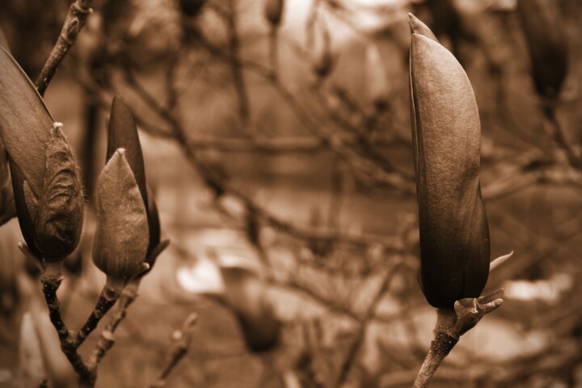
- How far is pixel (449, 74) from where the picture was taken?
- 25 cm
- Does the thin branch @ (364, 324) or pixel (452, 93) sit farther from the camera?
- The thin branch @ (364, 324)
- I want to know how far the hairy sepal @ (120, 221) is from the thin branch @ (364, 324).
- 28 cm
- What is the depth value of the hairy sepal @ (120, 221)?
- 26 cm
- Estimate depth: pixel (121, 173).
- 26 cm
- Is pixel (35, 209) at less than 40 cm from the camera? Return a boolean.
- True
